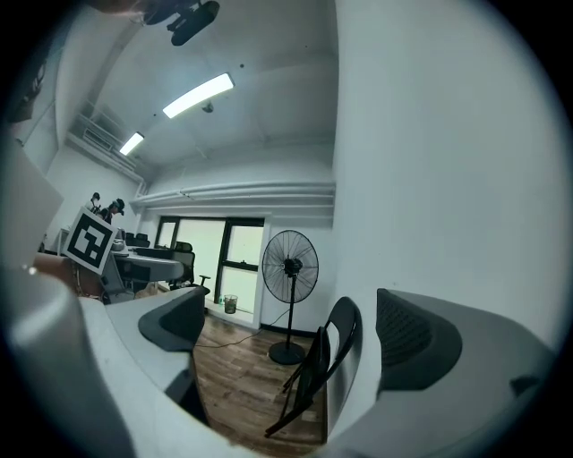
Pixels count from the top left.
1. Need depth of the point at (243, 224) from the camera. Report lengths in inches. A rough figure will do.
~97 in
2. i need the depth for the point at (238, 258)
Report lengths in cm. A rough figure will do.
~238 cm
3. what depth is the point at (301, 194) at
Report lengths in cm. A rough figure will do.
~187 cm
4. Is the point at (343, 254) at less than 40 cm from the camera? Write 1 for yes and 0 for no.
0
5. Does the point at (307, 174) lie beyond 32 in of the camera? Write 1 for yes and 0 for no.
1
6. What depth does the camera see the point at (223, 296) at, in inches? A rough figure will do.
~89 in
